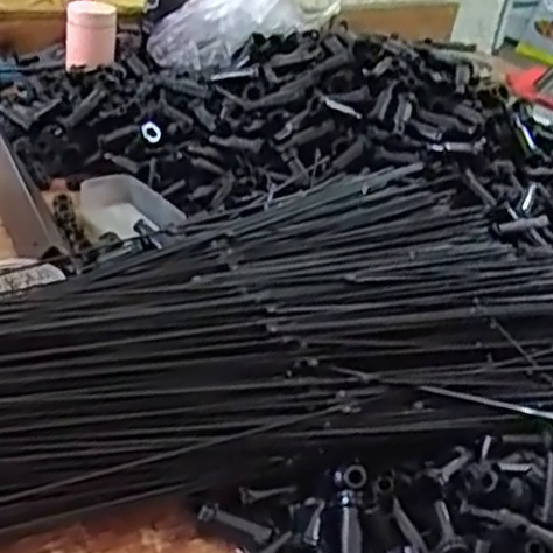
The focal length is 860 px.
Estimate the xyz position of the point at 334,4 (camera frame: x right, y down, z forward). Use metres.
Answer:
(0.072, -0.341, 1.075)

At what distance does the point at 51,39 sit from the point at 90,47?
0.087 meters

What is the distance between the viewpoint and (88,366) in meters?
0.523

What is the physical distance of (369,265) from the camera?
0.630 meters

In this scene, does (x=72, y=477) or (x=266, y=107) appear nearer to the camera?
(x=72, y=477)

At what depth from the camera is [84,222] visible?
84.4 centimetres

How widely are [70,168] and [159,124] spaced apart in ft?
0.354

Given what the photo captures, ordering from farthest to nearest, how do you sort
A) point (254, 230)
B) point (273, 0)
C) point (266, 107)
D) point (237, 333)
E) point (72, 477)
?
1. point (273, 0)
2. point (266, 107)
3. point (254, 230)
4. point (237, 333)
5. point (72, 477)

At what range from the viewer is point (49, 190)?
35.19 inches

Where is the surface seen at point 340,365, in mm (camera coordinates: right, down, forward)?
(41, 58, 562)

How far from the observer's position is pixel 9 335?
0.529 metres

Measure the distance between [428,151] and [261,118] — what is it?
0.174 m

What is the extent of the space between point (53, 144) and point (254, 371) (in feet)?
1.638

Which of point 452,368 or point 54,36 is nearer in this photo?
point 452,368

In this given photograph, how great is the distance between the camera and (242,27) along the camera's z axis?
1139 millimetres

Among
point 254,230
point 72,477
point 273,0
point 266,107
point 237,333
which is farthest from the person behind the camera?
point 273,0

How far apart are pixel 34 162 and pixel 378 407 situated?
54.7 cm

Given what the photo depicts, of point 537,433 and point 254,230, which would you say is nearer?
point 537,433

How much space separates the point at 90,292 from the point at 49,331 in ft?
0.172

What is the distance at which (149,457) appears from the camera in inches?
20.06

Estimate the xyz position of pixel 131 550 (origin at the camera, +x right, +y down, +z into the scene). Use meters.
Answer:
(-0.088, 0.165, 0.516)

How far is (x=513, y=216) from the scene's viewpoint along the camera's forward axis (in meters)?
0.808

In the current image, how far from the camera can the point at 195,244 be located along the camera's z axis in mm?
658
